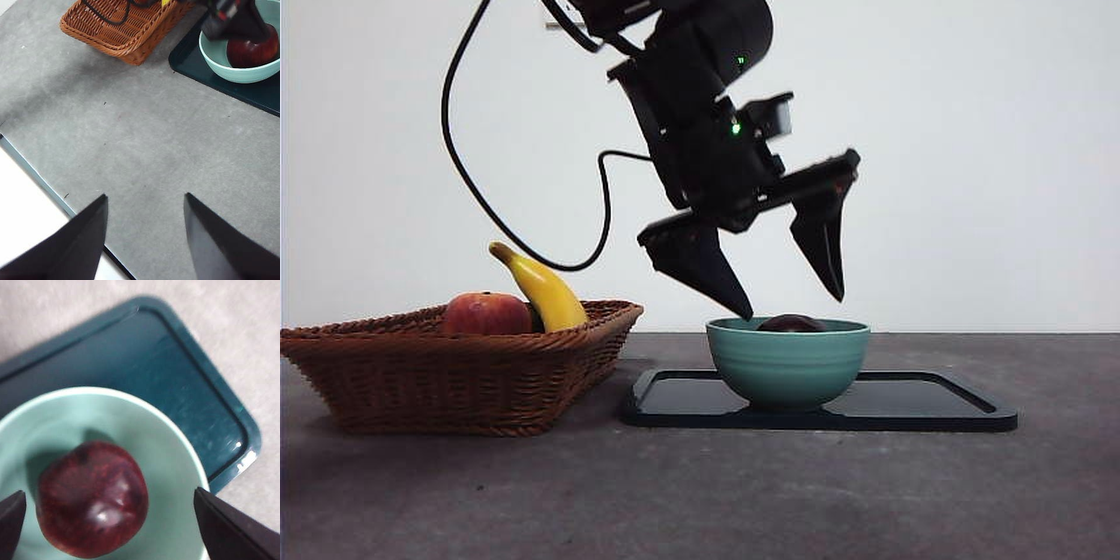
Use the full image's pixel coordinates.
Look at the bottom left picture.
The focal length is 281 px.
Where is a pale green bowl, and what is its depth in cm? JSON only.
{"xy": [168, 459], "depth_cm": 16.5}
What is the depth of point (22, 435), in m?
0.158
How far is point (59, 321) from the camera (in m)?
0.222
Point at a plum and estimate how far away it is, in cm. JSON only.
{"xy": [92, 499], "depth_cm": 13.7}
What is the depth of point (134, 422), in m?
0.167
